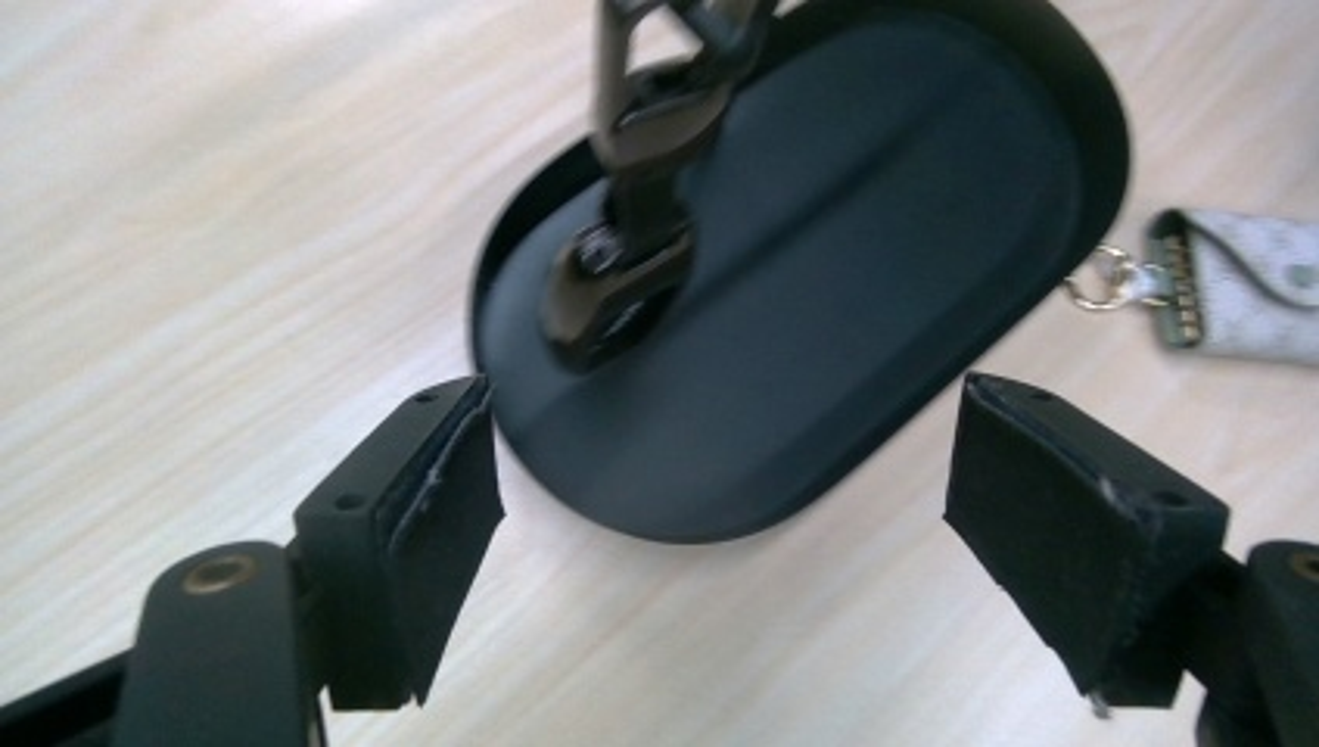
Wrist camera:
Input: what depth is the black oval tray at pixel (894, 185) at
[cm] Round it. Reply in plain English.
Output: That's 29 centimeters.
